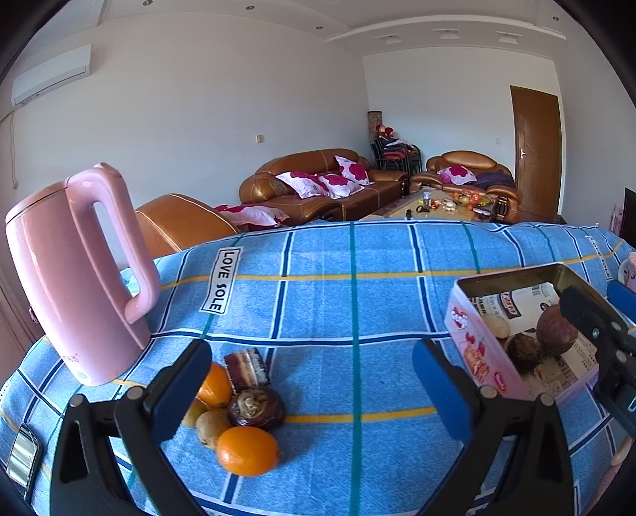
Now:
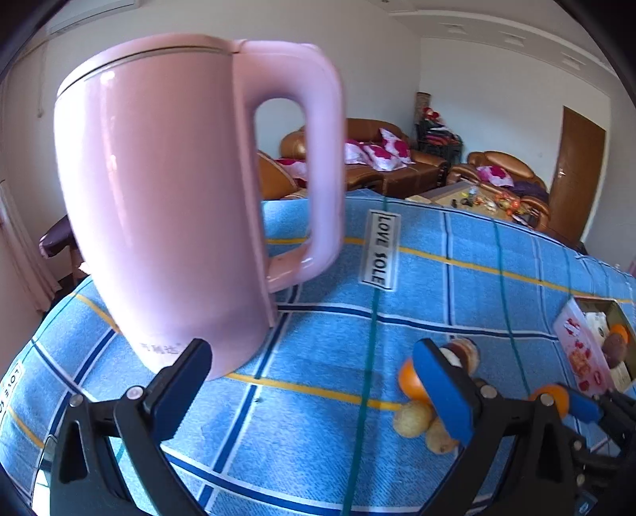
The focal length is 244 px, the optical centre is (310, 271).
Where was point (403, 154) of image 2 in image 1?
[361, 176]
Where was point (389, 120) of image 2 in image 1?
[343, 146]
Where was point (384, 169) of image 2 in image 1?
[341, 196]
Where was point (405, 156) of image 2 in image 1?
[363, 178]
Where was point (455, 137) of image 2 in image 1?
[411, 147]
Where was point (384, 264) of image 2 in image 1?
[223, 293]
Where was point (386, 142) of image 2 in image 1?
[342, 168]
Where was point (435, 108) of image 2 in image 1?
[387, 123]
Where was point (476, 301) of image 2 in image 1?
[313, 311]
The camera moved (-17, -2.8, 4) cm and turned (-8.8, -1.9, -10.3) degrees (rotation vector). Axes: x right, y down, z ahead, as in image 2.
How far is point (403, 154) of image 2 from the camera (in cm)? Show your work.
In image 1: (361, 176)
Lens distortion: too large to triangulate
Depth by eye: about 254.7 cm
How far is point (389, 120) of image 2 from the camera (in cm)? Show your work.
In image 1: (343, 146)
Lens distortion: too large to triangulate
Depth by eye: about 299.6 cm
